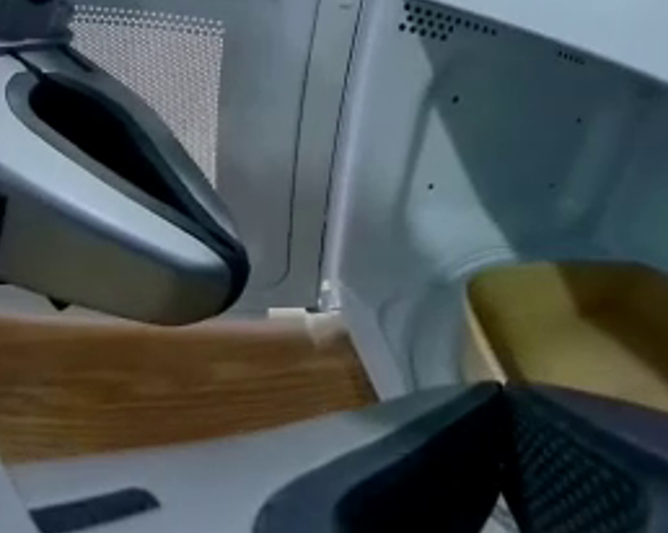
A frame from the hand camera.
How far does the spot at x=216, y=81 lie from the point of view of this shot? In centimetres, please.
18

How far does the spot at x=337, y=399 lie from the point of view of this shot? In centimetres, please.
25

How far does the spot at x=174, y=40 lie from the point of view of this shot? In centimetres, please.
17

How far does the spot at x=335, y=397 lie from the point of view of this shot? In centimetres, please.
25

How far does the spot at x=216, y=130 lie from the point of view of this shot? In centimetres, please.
20

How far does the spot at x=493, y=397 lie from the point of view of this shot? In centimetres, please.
10

